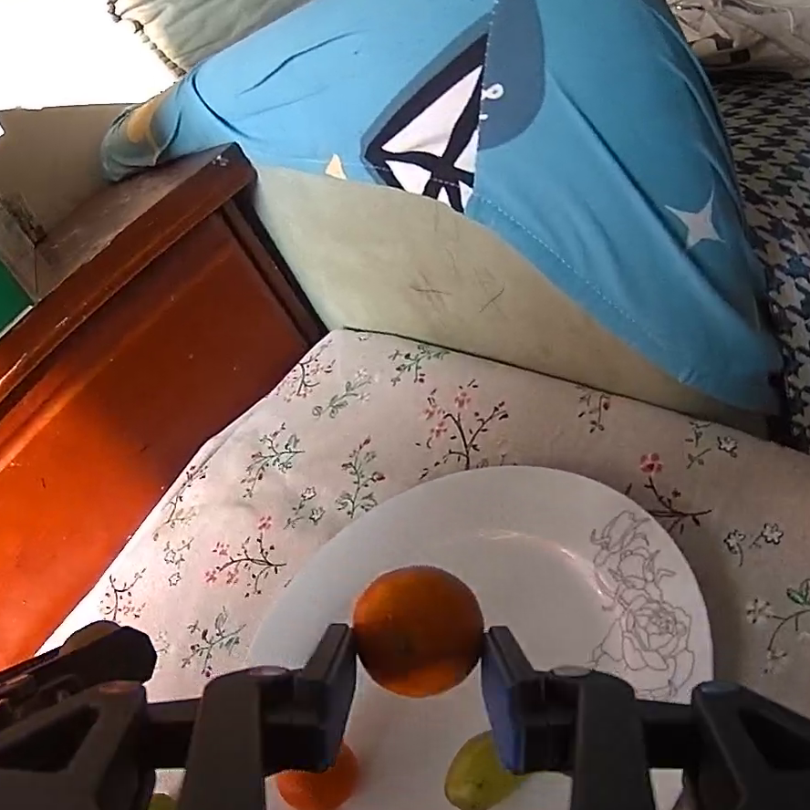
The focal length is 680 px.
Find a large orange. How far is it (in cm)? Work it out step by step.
Position in the image: (416, 624)
Opposite edges: (406, 567), (431, 694)
Apparent span = √((431 − 406)² + (694 − 567)²) = 129 px
Physical span ≈ 2.8 cm
Distance from the camera = focal length × physical span / apparent span = 680 × 2.8 / 129 = 14.8 cm
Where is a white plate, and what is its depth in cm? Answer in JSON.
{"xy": [563, 562], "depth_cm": 26.9}
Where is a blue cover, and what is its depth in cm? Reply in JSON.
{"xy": [513, 76], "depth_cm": 21.1}
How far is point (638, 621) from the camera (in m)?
0.231
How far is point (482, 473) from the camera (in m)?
0.308
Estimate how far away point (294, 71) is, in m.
0.289
